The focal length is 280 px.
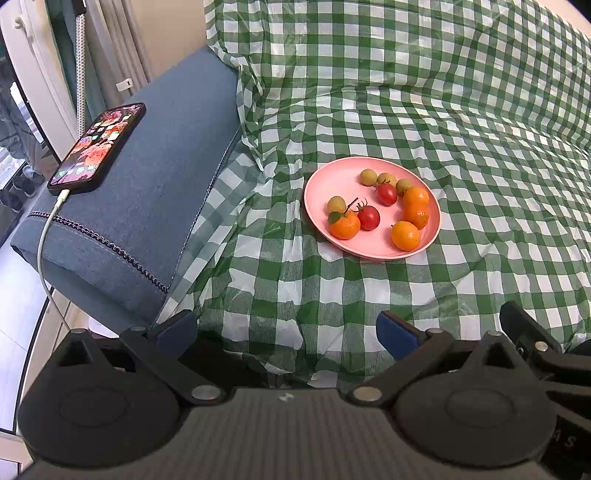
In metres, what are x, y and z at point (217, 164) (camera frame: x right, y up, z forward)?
(-0.112, 0.128, 0.407)

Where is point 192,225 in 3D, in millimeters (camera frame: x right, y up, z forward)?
(-122, 27, 334)

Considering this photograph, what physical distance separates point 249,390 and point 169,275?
24.7cm

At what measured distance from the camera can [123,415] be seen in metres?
0.044

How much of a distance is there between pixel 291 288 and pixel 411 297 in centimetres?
14.5

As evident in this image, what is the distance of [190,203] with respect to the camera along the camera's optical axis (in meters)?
0.330

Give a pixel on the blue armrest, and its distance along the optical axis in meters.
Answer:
(159, 177), 0.274 meters

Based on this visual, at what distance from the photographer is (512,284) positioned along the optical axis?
0.945 feet

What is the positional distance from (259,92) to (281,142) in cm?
15.9

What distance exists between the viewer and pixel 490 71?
473 millimetres

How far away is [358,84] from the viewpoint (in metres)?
0.554

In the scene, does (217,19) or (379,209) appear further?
(217,19)

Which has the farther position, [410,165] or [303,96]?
[303,96]

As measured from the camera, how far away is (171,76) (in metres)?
0.390

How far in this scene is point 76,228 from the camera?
0.195m

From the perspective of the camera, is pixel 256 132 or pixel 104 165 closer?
pixel 104 165

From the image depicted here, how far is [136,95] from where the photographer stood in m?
0.347

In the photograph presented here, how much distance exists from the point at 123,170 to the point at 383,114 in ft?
1.775
